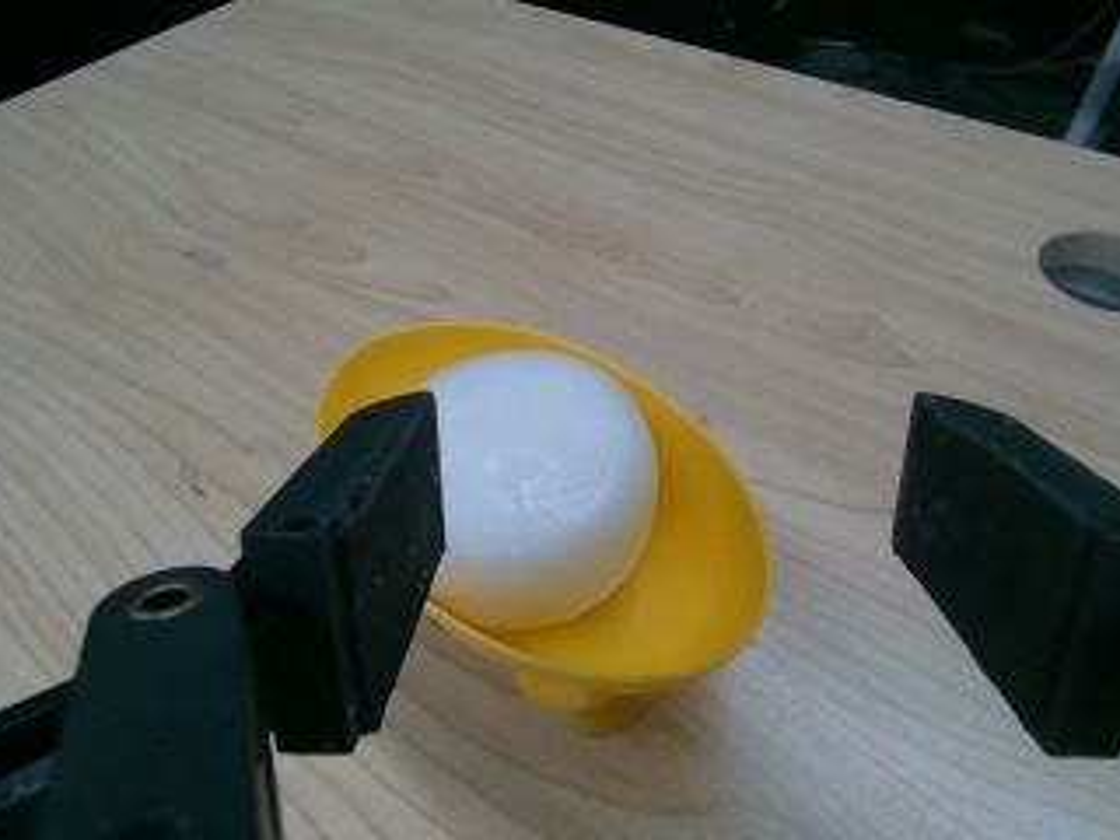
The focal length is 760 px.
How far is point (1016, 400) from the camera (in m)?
0.253
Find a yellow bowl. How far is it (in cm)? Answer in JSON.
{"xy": [715, 533], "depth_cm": 17.5}
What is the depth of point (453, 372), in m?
0.187
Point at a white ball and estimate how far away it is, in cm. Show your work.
Location: (544, 435)
Edges: (537, 350), (550, 622)
Size in the image = √((550 − 537)² + (622 − 350)²) = 272 px
Physical size ≈ 6.5 cm
Depth = focal length × physical size ÷ size in the image = 760 × 6.5 ÷ 272 = 18.2 cm
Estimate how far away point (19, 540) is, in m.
0.238
